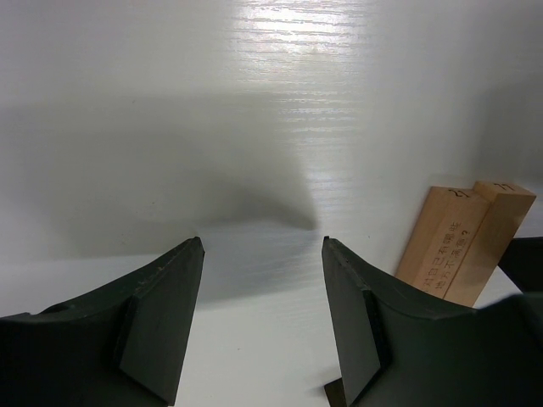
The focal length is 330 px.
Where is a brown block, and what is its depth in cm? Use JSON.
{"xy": [453, 212], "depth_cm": 15.5}
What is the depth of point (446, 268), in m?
0.172
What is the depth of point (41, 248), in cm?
13.7
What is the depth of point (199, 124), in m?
0.126
